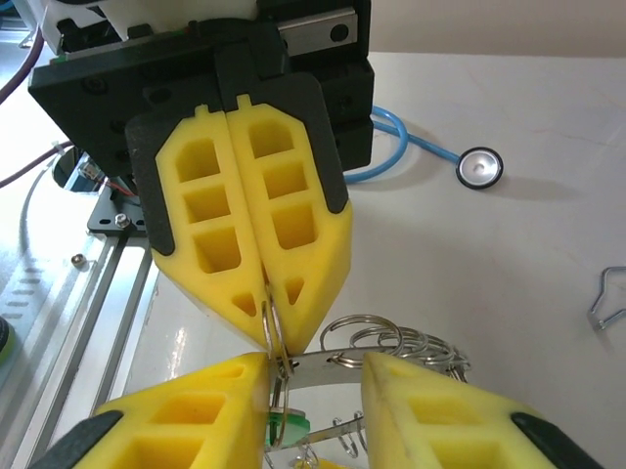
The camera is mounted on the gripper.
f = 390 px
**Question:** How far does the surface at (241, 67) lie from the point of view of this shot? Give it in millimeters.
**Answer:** 105 millimeters.

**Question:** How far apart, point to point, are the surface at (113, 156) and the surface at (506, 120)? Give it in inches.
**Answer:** 18.7 inches.

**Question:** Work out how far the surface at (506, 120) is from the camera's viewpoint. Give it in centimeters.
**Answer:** 47.2 centimeters.

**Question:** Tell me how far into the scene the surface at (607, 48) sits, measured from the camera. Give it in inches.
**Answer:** 24.4 inches.

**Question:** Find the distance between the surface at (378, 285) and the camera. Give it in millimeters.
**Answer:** 329 millimeters.

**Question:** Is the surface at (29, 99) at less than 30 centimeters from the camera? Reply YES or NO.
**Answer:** NO.

